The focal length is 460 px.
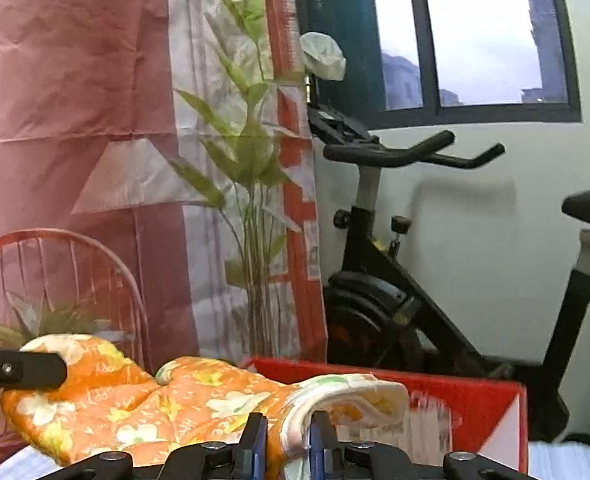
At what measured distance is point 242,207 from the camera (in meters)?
0.98

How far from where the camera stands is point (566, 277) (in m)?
1.12

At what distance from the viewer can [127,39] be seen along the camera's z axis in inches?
29.75

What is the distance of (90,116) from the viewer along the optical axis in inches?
28.01

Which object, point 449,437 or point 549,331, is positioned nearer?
point 449,437

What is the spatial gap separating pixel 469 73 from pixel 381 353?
94.4cm

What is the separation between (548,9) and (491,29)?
20.8 centimetres

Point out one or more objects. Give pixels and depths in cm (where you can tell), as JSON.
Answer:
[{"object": "cloth", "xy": [136, 409]}, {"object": "red box", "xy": [463, 414], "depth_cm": 42.1}]

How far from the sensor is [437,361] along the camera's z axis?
44.23 inches

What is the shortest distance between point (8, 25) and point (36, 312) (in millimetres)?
474

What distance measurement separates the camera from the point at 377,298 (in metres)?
1.18

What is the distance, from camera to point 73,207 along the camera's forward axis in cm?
69.5

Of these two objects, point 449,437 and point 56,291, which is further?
point 56,291

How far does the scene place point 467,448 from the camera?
0.42 metres

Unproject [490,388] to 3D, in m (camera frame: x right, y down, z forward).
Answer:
(0.193, 0.139, 0.408)

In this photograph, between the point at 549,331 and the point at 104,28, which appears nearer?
the point at 104,28

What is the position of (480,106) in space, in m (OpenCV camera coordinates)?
(0.583, -0.441, 1.356)

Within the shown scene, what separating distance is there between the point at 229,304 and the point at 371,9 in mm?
1297
